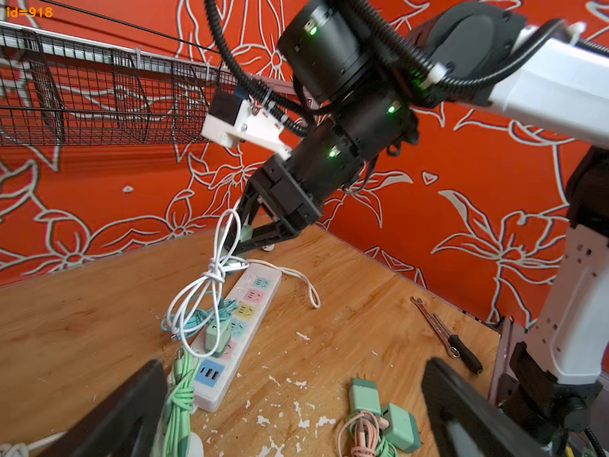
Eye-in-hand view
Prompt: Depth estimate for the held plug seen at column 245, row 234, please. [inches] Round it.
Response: I'd estimate 10 inches.

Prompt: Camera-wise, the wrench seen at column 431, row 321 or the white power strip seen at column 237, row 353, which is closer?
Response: The white power strip is nearer the lens.

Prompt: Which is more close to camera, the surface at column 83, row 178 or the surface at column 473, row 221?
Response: The surface at column 83, row 178, by the look of it.

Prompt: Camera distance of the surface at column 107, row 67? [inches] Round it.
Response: Around 18 inches.

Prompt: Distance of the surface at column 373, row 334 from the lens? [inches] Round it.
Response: Close to 22 inches.

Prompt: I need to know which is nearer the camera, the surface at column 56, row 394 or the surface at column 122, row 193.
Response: The surface at column 56, row 394 is nearer.

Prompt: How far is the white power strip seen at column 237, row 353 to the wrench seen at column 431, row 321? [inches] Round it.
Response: It's about 18 inches.

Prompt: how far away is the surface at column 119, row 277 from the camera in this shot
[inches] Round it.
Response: Its depth is about 21 inches.

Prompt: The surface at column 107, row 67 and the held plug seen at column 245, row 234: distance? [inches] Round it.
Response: I get 18 inches.

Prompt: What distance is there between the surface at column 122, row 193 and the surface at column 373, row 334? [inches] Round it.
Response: Approximately 24 inches.

